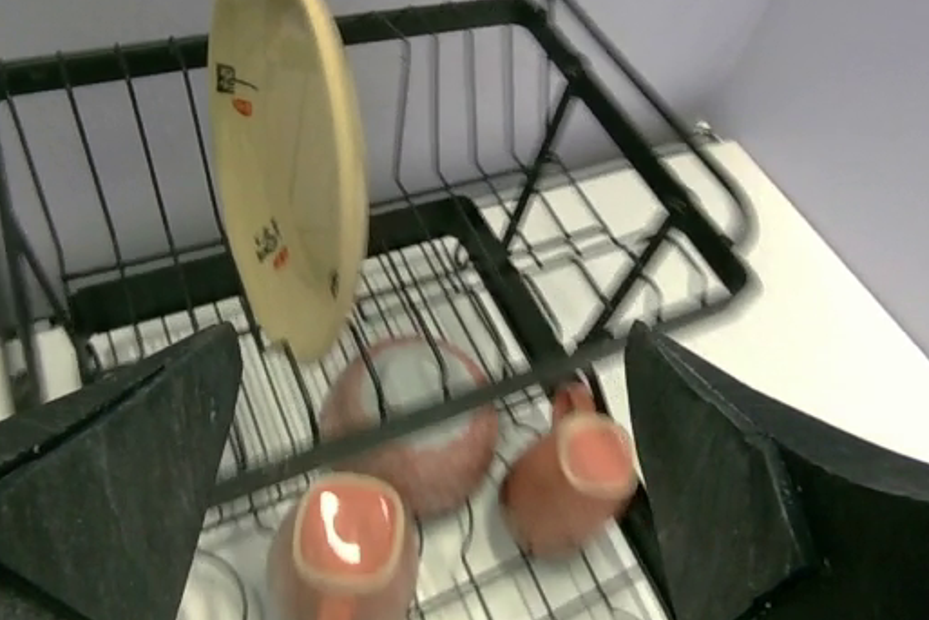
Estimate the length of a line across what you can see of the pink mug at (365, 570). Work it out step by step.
True span ≈ 6.8 cm
Endpoints: (280, 603), (417, 552)
Span in the image = √((417 − 280)² + (603 − 552)²) = 146 px
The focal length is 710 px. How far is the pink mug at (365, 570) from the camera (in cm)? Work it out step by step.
Distance = focal length × true span / span in the image = 710 × 6.8 / 146 = 33.1 cm
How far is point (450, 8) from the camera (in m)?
0.369
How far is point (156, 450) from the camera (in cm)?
11.0
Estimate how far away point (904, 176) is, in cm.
58.0
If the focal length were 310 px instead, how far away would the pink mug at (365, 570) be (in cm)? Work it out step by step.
Distance = focal length × true span / span in the image = 310 × 6.8 / 146 = 14.4 cm
